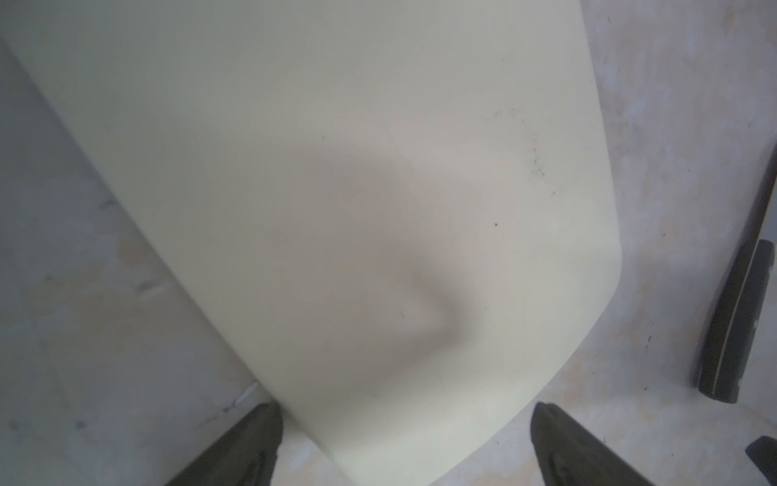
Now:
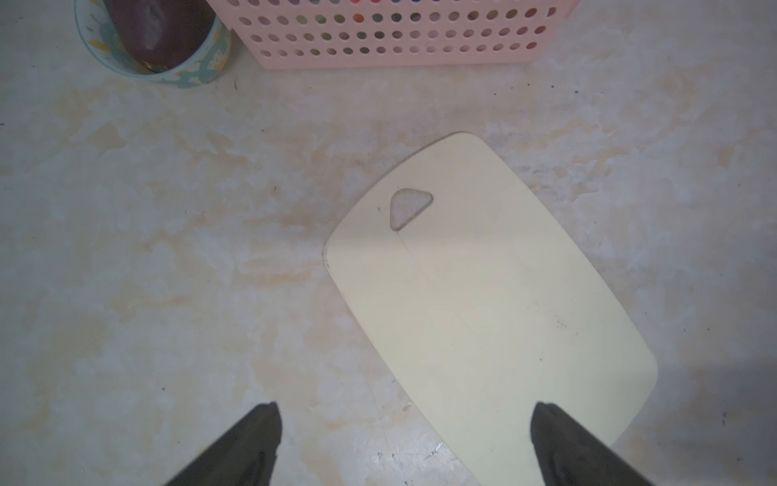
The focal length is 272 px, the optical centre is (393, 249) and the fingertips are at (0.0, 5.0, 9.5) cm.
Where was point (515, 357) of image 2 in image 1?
[463, 209]
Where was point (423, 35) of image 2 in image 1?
out of view
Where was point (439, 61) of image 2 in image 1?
out of view
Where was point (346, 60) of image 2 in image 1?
out of view
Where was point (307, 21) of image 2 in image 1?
out of view
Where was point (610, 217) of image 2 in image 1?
[626, 24]
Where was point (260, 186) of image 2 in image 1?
out of view
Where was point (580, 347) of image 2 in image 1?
[552, 219]
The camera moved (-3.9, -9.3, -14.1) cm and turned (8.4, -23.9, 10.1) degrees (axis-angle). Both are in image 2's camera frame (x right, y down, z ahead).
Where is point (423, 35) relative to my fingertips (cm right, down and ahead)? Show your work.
Match in image 1: out of view, so can't triangulate
Depth by eye ≈ 22.2 cm
Right of the camera ≈ 2.4 cm
Down from the camera ≈ -16.4 cm
From the fingertips = (right, down, depth) − fingertips = (2.4, -16.4, 22.2) − (0.0, 5.0, 9.5) = (2.4, -21.4, 12.7) cm
Between the fingers? no
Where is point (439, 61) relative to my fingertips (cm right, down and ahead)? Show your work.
Match in image 1: out of view, so can't triangulate
Depth by eye ≈ 24.9 cm
Right of the camera ≈ 4.2 cm
Down from the camera ≈ -16.1 cm
From the fingertips = (right, down, depth) − fingertips = (4.2, -16.1, 24.9) − (0.0, 5.0, 9.5) = (4.2, -21.1, 15.4) cm
Between the fingers? no
